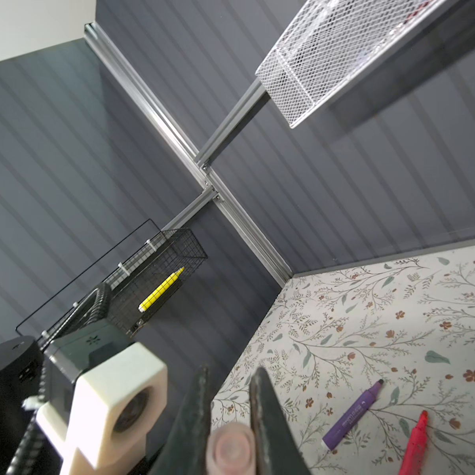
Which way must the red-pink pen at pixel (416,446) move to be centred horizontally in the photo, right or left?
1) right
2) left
2)

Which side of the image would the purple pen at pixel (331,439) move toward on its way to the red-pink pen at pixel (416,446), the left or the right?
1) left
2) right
2)

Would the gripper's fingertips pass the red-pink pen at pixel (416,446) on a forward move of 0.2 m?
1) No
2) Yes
2)

